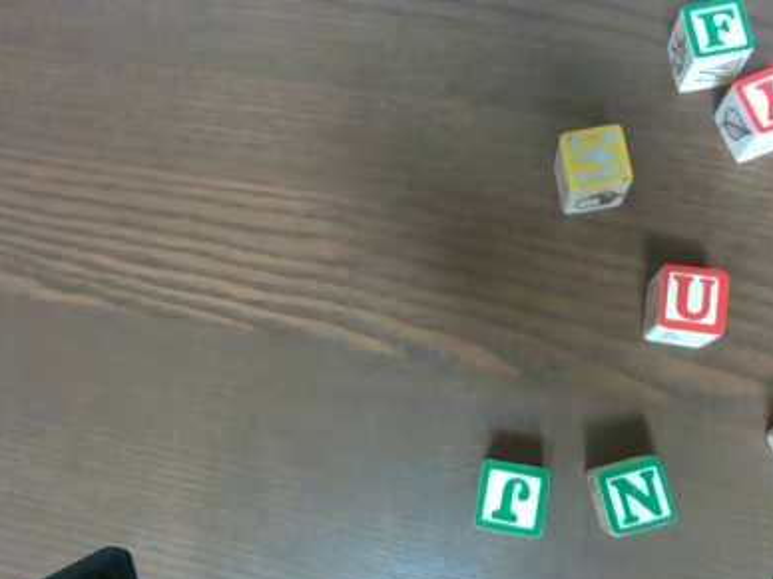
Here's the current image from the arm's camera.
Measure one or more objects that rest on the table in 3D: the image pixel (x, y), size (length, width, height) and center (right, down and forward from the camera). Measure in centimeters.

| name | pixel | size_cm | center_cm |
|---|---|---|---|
| red letter block | [686, 307] | [3.4, 3.4, 3.1] | [14.1, 0.9, 29.9] |
| yellow letter block | [592, 166] | [3.3, 3.2, 3.1] | [10.2, -5.8, 32.5] |

